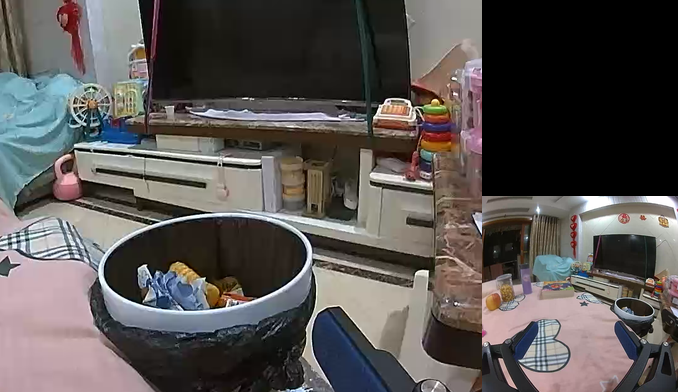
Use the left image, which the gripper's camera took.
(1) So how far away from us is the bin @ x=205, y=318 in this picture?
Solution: Roughly 25.9 centimeters.
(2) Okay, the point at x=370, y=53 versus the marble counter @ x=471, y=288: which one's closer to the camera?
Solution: The marble counter @ x=471, y=288.
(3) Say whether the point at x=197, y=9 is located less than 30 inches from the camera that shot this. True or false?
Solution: False.
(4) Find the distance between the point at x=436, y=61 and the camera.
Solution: Roughly 126.6 centimeters.
